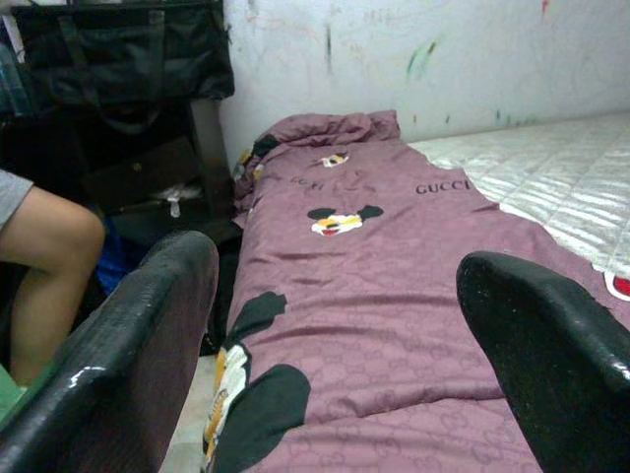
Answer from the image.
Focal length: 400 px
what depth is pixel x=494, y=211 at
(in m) 0.656 metres
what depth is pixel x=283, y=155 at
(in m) 1.288 metres
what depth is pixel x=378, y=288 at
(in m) 0.459 metres
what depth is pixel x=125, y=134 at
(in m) 0.982 metres
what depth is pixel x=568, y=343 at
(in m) 0.063 metres
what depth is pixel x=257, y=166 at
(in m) 1.307 metres
